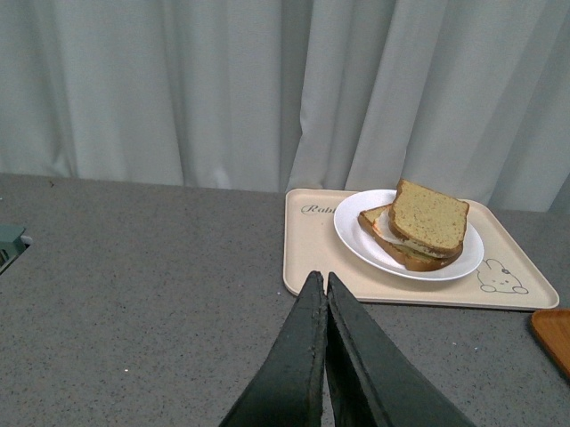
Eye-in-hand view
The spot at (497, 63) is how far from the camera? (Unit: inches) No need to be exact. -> Approximately 21 inches.
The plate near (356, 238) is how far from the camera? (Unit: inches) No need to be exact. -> Approximately 22 inches.
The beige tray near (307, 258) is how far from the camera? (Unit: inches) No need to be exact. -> Approximately 21 inches.
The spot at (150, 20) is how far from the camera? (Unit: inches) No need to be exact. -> Approximately 21 inches.
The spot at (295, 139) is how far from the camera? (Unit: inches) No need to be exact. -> Approximately 24 inches.
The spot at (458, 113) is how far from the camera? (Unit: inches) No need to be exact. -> Approximately 23 inches.
